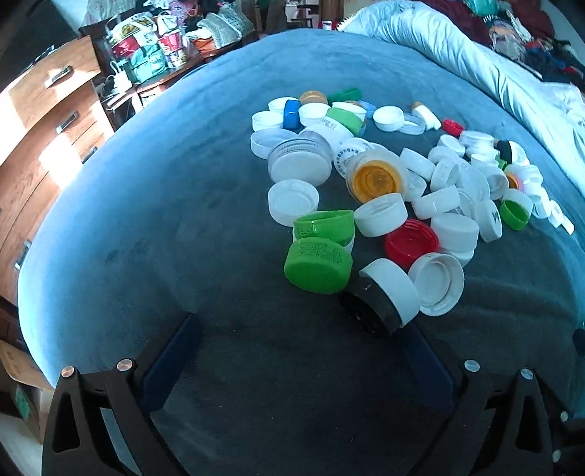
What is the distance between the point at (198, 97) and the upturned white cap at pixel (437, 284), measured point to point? 36.6cm
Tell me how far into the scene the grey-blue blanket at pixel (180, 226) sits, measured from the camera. 14.4cm
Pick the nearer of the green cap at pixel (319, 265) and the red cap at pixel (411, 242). the green cap
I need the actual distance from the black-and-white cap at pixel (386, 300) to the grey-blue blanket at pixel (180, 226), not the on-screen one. 13.0cm
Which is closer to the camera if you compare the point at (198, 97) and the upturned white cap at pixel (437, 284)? the upturned white cap at pixel (437, 284)
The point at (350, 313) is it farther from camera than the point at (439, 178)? no
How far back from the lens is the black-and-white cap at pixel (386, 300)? 8.8cm
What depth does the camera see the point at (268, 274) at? 12.3cm
